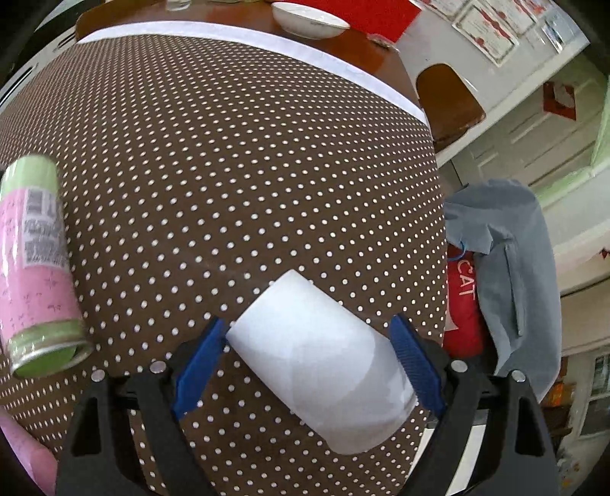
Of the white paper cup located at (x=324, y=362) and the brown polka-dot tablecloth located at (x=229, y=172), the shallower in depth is the white paper cup.
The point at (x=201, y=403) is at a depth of 4.5 inches.
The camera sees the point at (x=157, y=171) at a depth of 5.8 inches.
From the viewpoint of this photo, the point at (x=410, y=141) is 11.0 inches away.
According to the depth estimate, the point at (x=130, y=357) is 4.2 inches from the camera.
